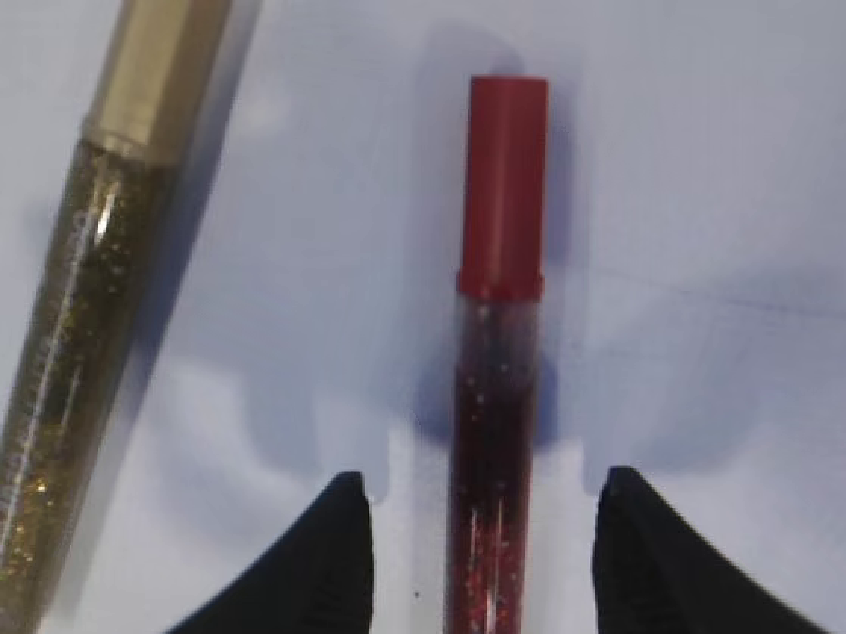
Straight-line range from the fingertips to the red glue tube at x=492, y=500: three millimetres.
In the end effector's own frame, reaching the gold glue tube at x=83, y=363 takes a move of sixty-two millimetres left, twenty millimetres up and seven millimetres forward.
